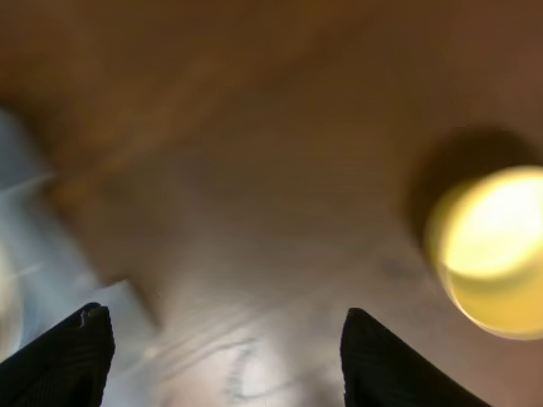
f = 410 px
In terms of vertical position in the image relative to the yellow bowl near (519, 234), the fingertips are further down.
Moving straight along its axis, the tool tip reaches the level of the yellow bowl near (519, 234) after 8.5 inches.
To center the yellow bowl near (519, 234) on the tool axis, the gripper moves 9.5 inches right and 3.9 inches down.
